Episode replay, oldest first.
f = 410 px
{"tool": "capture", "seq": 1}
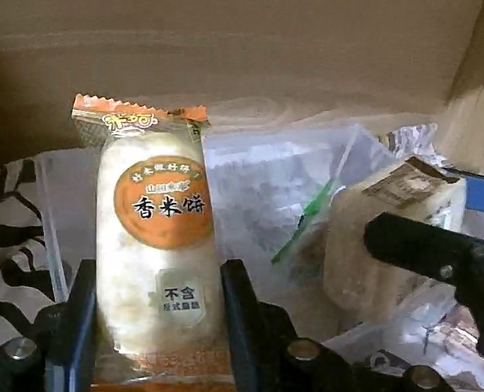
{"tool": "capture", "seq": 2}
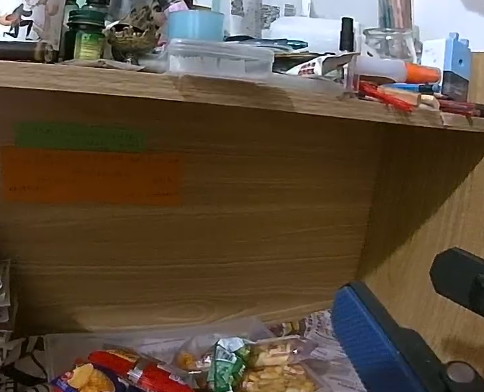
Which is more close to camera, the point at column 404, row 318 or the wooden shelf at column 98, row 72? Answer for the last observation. wooden shelf at column 98, row 72
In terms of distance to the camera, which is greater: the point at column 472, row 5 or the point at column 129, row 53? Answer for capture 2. point at column 472, row 5
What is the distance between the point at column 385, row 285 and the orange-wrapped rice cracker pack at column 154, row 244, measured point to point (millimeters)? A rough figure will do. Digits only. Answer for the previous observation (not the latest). 111
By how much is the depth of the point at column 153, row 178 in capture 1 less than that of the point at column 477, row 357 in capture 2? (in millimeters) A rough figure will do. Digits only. 318
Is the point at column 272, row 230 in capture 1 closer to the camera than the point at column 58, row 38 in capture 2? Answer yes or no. no
